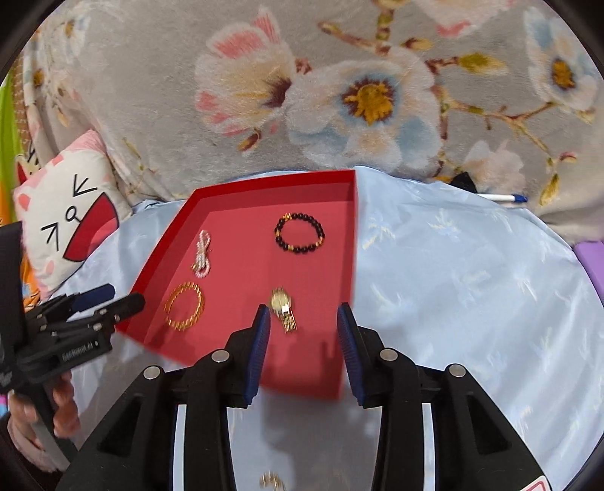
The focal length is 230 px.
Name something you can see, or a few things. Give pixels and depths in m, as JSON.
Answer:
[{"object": "watch", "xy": [282, 306], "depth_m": 0.214}]

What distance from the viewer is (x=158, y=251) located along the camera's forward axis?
260 mm

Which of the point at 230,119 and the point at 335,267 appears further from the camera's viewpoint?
the point at 230,119

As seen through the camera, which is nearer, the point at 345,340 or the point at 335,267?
the point at 345,340

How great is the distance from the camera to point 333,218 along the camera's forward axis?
0.286 metres

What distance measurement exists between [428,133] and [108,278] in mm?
576

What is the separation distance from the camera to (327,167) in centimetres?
35.8

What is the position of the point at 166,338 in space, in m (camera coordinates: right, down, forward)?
(-0.158, 0.097, 0.222)

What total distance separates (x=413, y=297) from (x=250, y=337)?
6.84 inches

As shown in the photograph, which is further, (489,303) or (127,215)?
(127,215)

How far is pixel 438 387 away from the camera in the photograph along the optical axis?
2.50 inches

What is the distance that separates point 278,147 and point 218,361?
0.342 meters

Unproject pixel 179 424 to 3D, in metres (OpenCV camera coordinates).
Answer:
(-0.115, 0.158, 0.151)

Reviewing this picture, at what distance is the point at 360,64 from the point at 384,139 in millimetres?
117

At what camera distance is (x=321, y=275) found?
238 millimetres

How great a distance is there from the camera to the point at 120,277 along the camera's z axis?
12.24 inches

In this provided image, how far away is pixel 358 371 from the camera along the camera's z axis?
0.248 ft

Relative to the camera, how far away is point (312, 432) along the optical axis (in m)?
0.143
